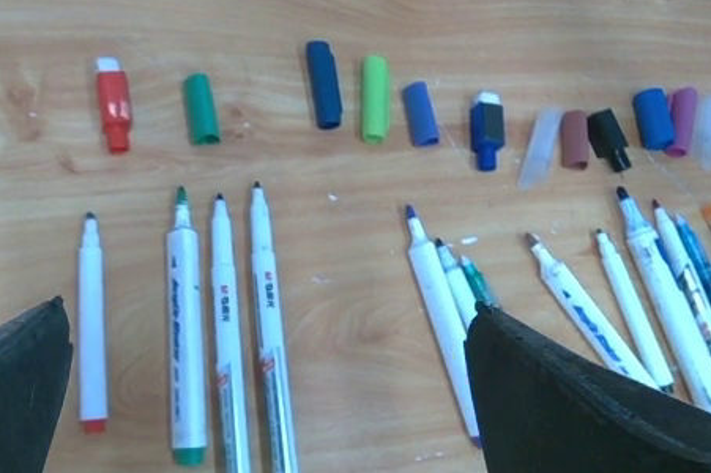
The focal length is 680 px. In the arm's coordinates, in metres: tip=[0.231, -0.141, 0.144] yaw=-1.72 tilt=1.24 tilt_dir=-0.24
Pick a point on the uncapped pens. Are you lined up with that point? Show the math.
Uncapped pens: at (226, 346)
Going straight down, the gripper lands at: (187, 387)
Error right in the image ≈ 0.015 m
Error up in the image ≈ 0.017 m
Image right, in the arm's axes = (cos(yaw), sin(yaw)) = (cos(-1.72), sin(-1.72)) = (-0.149, -0.989)
Image up, in the arm's axes = (-sin(yaw), cos(yaw)) = (0.989, -0.149)
Move = error right × image right + error up × image up = 0.015 × (-0.149, -0.989) + 0.017 × (0.989, -0.149) = (0.015, -0.017) m
Goal = tip + move = (0.231, -0.141) + (0.015, -0.017) = (0.246, -0.158) m
Distance to move = √(0.015² + (-0.017)²) = 0.023 m
Lined up (within 0.02 m)? 0.023 ≥ 0.02, so no
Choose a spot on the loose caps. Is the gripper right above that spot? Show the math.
Loose caps: at (371, 98)
Going straight down, the gripper lands at: (187, 387)
Error right in the image ≈ 0.079 m
Error up in the image ≈ 0.137 m
Image right, in the arm's axes = (cos(yaw), sin(yaw)) = (cos(-1.72), sin(-1.72)) = (-0.149, -0.989)
Image up, in the arm's axes = (-sin(yaw), cos(yaw)) = (0.989, -0.149)
Move = error right × image right + error up × image up = 0.079 × (-0.149, -0.989) + 0.137 × (0.989, -0.149) = (0.124, -0.099) m
Goal = tip + move = (0.231, -0.141) + (0.124, -0.099) = (0.355, -0.240) m
Distance to move = √(0.124² + (-0.099)²) = 0.159 m
Lined up (within 0.02 m)? 0.159 ≥ 0.02, so no
